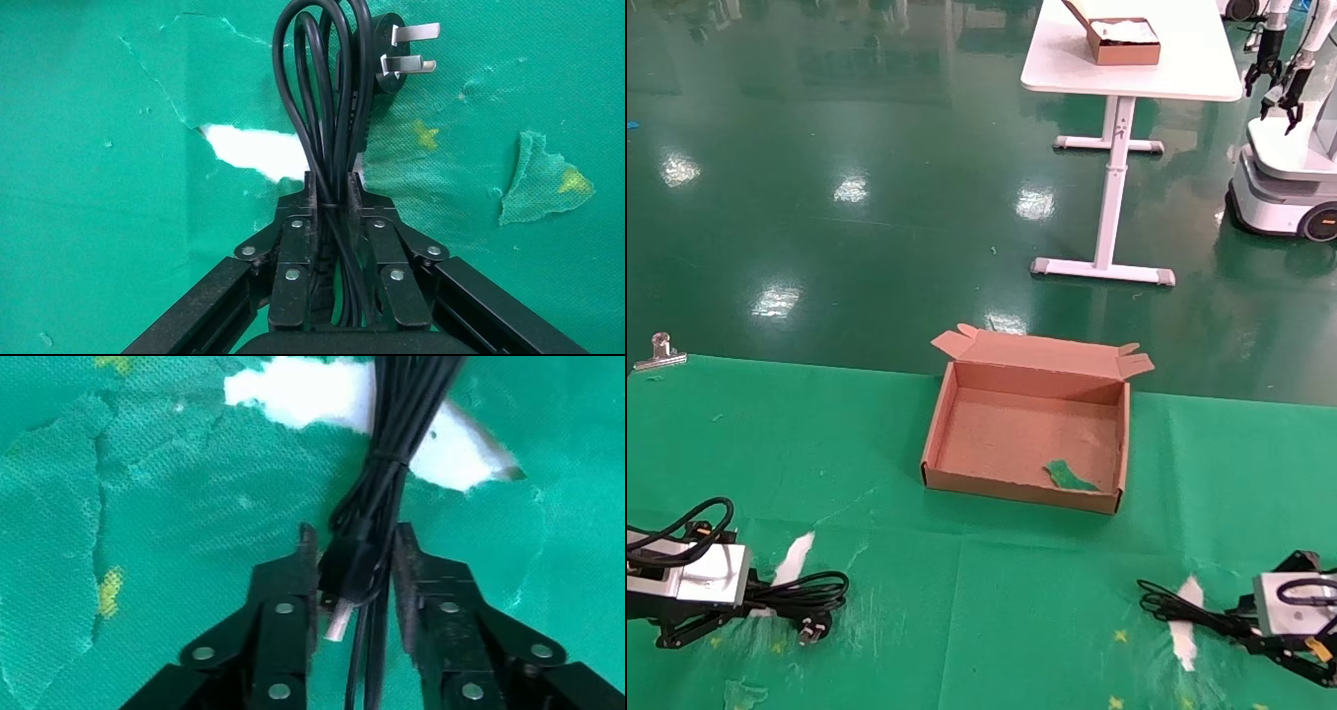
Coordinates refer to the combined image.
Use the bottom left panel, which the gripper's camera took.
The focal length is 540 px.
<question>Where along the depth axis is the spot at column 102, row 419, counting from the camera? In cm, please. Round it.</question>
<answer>The depth is 16 centimetres.</answer>
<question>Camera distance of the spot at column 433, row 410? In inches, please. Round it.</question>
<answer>Looks like 7 inches.</answer>
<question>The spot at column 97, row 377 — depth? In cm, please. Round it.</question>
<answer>It's about 16 centimetres away.</answer>
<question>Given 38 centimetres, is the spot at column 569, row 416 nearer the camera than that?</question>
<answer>Yep</answer>
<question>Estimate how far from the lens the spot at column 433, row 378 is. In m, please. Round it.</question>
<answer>Approximately 0.17 metres.</answer>
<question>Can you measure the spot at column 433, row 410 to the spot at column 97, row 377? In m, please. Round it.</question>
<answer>I get 0.10 metres.</answer>
